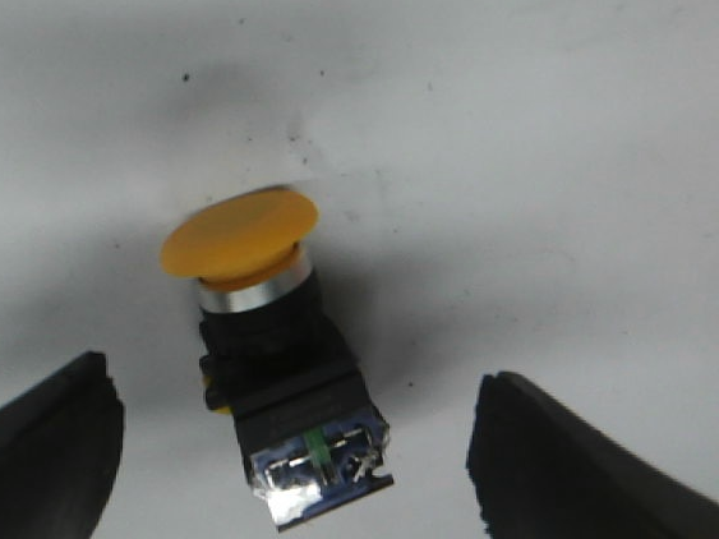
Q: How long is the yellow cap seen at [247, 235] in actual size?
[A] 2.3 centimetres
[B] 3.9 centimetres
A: B
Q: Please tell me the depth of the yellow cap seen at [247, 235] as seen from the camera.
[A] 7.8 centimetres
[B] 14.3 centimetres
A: B
